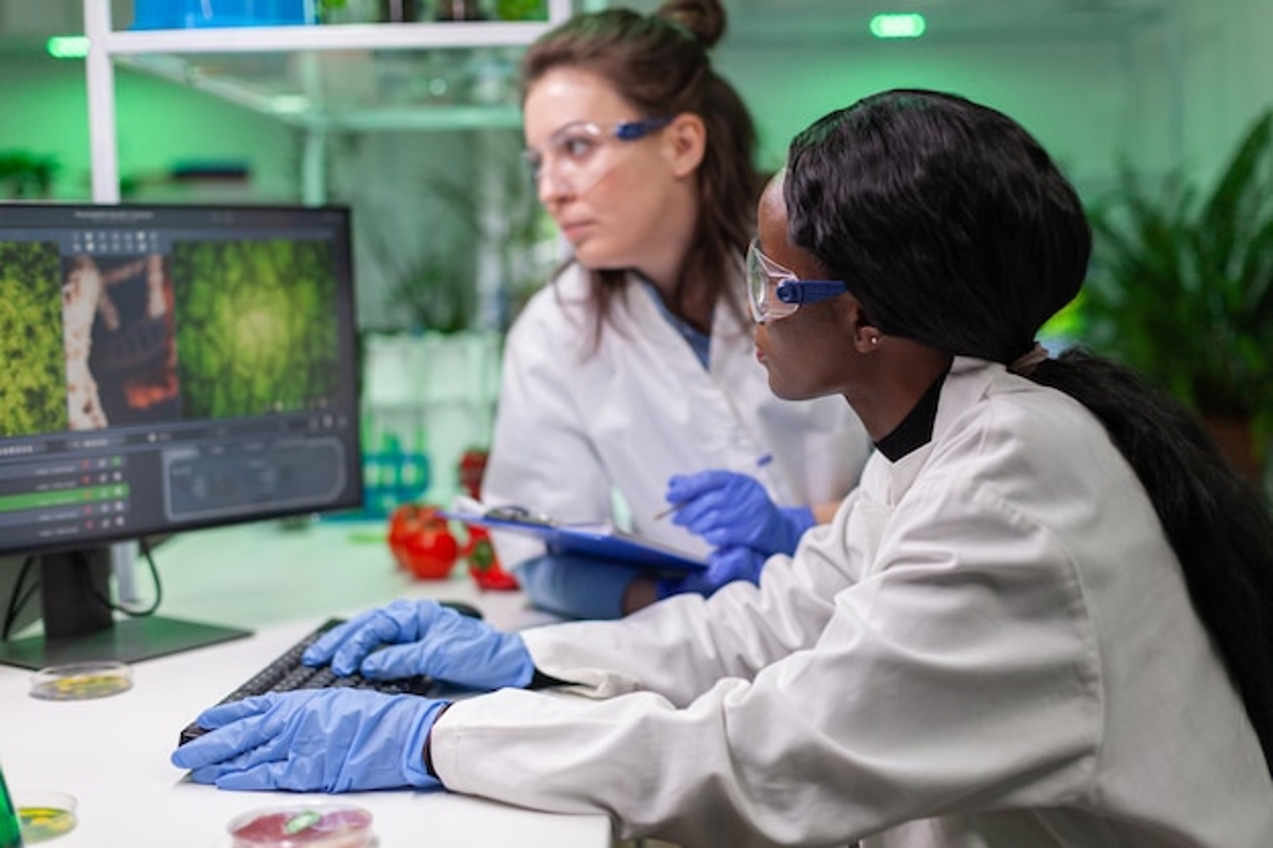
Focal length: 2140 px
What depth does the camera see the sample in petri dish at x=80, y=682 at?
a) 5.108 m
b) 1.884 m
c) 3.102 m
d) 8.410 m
b
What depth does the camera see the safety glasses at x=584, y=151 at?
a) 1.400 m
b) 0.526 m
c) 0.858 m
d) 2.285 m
d
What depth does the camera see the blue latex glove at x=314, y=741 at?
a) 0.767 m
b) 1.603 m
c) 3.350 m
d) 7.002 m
b
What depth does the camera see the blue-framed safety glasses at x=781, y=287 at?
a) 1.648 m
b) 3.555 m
a
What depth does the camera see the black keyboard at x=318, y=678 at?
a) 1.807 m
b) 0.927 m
a
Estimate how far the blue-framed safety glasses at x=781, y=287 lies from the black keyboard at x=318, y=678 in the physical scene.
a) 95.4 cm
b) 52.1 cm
b
